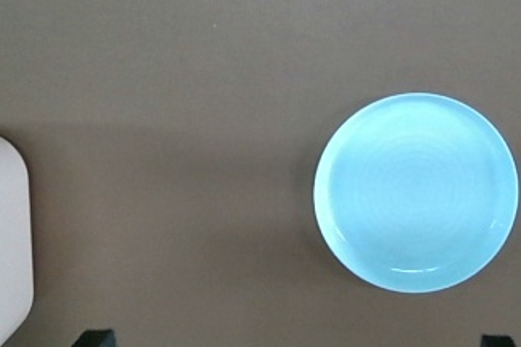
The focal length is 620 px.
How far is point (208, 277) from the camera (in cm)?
58.2
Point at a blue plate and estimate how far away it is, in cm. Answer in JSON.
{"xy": [416, 176], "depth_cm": 56.8}
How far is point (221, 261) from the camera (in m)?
0.580
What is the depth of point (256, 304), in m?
0.585
